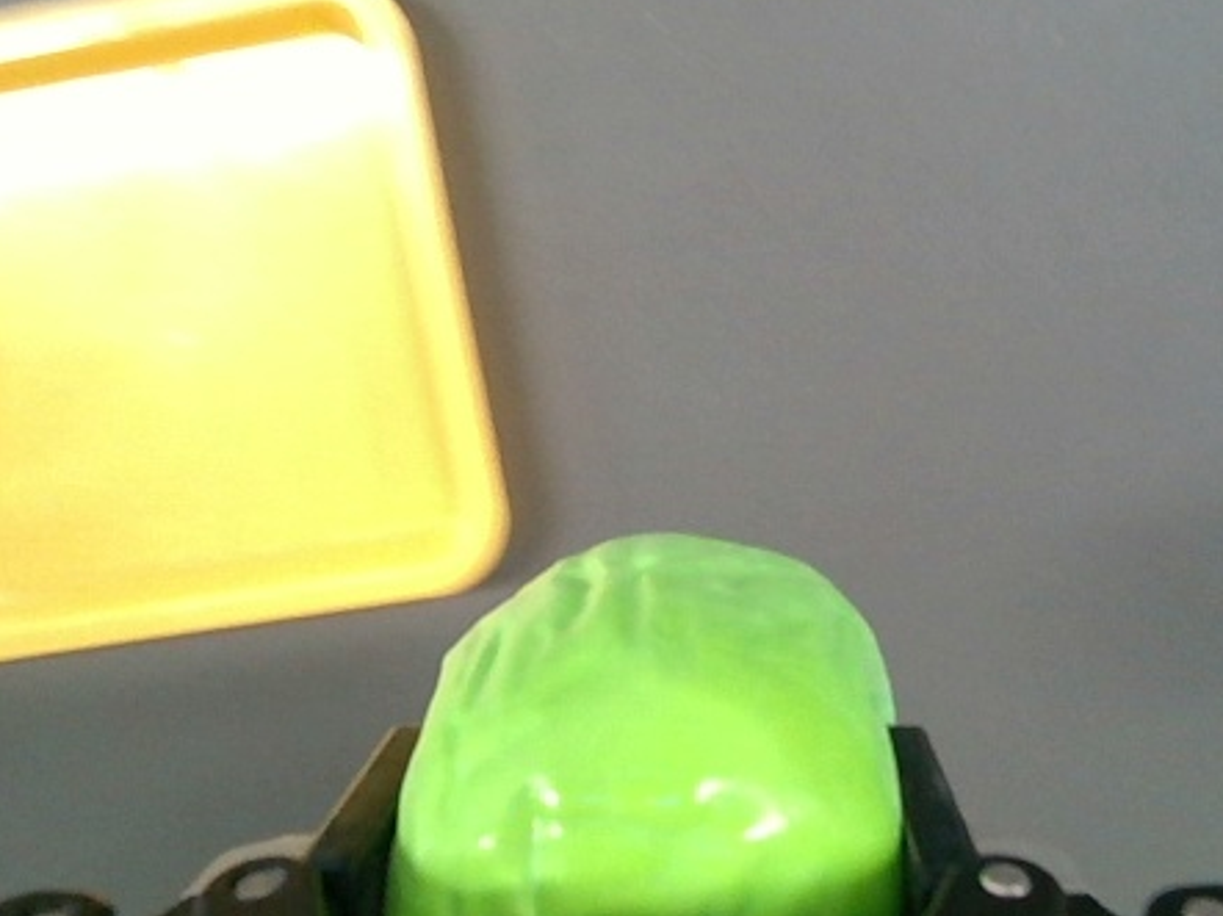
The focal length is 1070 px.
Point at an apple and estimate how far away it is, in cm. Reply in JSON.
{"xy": [646, 792], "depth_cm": 12.0}
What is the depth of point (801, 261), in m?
0.457
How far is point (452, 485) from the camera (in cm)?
47.2
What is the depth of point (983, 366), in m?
0.462
